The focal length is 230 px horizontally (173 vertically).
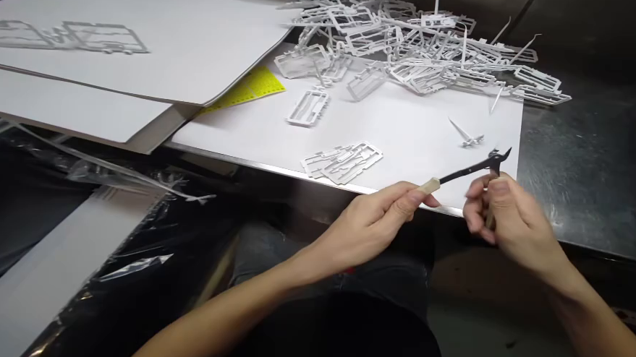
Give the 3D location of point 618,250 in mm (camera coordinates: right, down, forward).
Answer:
(378, 129, 211)

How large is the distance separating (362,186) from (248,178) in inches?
39.76

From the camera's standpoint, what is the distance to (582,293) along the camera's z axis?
0.494 feet

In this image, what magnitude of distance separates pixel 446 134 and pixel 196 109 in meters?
0.387

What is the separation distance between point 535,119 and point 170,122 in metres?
0.567

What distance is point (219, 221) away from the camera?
551mm

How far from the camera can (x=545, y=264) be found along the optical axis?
0.154 meters

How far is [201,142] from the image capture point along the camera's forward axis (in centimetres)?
38.4

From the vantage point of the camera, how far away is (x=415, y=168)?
301 mm

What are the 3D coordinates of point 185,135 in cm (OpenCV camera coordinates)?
(-18.1, -8.5, 39.5)

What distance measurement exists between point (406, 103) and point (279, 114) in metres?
0.206

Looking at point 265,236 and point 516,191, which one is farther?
point 265,236

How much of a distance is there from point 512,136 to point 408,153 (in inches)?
6.99

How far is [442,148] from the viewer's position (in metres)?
0.302

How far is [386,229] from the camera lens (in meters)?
0.194

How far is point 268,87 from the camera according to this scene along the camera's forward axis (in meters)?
0.407

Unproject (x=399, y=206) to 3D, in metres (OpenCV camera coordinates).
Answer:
(0.074, 0.035, 0.201)

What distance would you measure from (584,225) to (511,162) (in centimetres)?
14.3

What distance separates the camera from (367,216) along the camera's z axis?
0.662 ft
